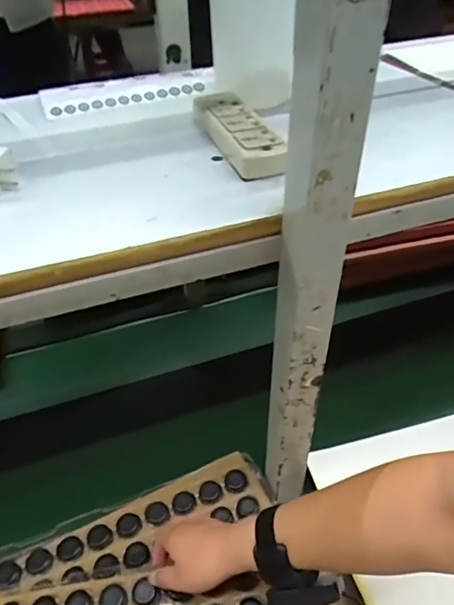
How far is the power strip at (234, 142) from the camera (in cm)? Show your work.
Endpoints: (200, 96), (279, 175)
True span: about 11.3 cm
Apparent span = sqrt((279 - 200)^2 + (175 - 96)^2) = 112 px
Focal length: about 480 px
Distance from the camera = focal length * true span / apparent span = 480 * 11.3 / 112 = 48.4 cm
